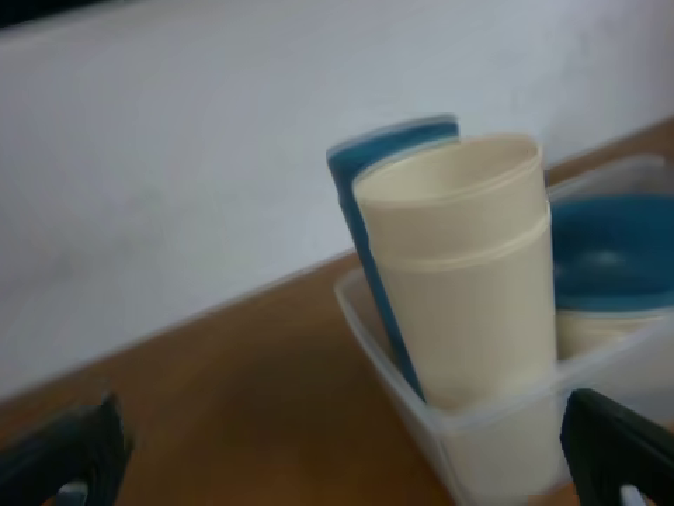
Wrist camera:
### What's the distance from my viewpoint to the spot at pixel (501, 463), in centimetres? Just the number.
23.7

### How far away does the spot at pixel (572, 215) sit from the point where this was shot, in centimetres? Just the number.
39.1

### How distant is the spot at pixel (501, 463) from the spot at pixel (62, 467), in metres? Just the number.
0.222

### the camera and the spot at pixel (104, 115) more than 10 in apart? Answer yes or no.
yes

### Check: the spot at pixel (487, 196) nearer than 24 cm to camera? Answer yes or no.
yes

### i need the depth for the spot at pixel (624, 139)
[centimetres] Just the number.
75.9

